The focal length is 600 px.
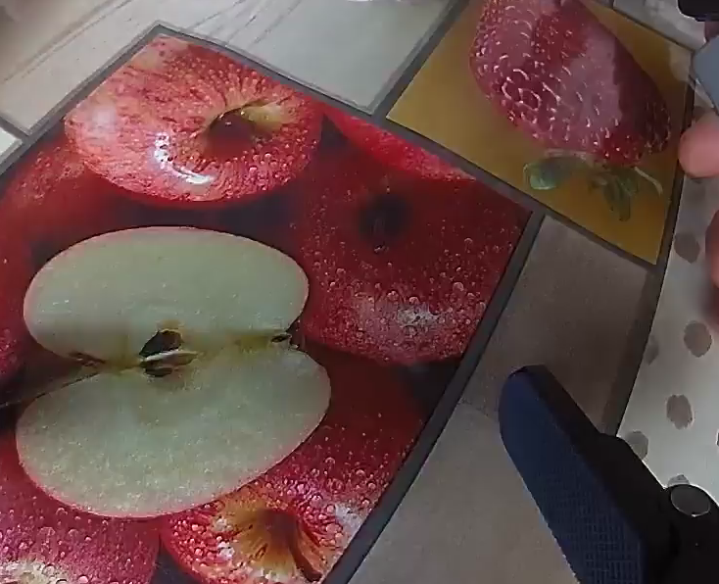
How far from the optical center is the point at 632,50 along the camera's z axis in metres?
0.18

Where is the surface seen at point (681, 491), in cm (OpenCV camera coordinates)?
(4.8, 3.0, 7.7)

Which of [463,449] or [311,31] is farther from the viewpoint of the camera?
[311,31]

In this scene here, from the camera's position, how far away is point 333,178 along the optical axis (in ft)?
0.47

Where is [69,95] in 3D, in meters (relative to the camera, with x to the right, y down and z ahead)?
(-0.079, -0.053, 0.146)

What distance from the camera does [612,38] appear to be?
7.11 inches

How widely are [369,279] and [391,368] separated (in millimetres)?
21

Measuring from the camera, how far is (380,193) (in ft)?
0.47

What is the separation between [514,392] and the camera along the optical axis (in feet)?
0.38

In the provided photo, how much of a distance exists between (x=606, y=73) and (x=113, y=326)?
0.525 feet

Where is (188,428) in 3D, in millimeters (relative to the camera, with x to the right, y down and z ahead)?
(-32, 27, 112)

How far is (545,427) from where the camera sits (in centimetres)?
10.0

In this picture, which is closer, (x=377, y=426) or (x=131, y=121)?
(x=377, y=426)

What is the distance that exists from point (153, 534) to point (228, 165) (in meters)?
0.09

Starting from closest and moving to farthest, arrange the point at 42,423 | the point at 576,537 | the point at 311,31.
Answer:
the point at 576,537
the point at 42,423
the point at 311,31

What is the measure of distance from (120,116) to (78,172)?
0.067 ft

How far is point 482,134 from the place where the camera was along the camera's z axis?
0.15 meters

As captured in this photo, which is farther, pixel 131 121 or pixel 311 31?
pixel 311 31

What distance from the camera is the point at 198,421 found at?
0.11 metres

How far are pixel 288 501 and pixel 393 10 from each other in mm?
143

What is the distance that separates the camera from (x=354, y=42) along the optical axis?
0.541 ft

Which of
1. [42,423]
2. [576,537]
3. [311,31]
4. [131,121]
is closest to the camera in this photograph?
[576,537]

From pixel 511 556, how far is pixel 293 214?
3.48 inches
